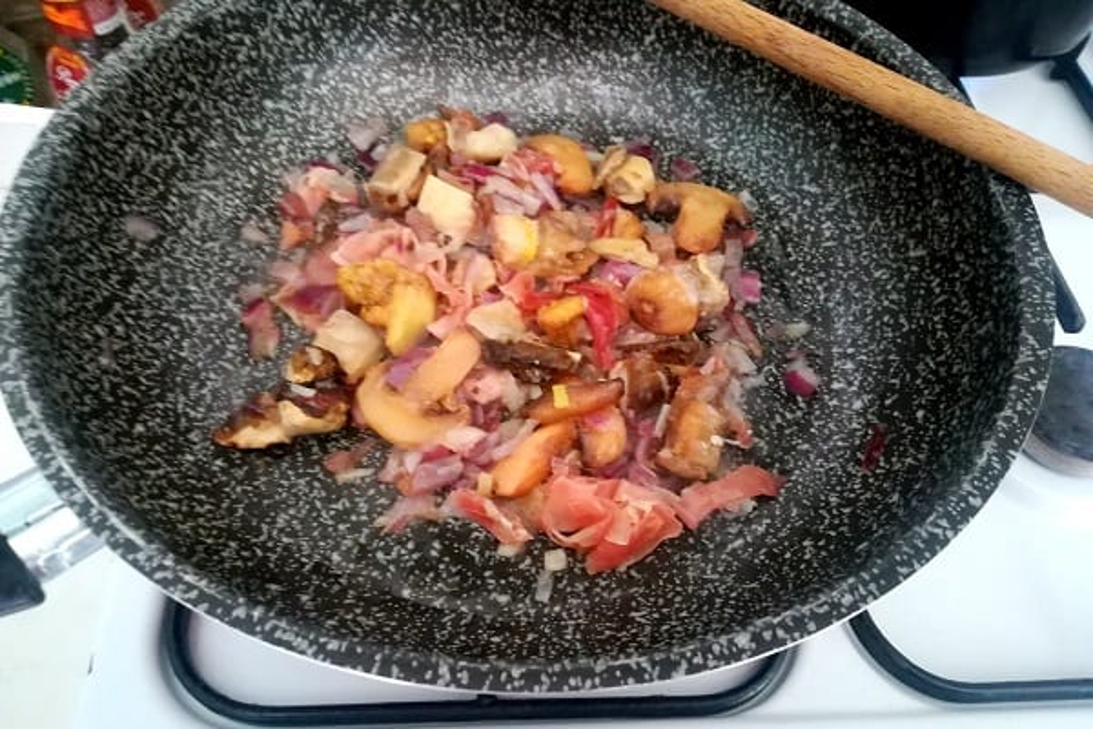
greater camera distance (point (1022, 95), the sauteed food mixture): point (1022, 95)
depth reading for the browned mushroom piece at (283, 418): 42.4cm
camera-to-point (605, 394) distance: 42.8cm
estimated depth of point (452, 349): 43.7cm
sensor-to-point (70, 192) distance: 42.1cm
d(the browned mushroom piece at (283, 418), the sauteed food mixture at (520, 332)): 7.1cm
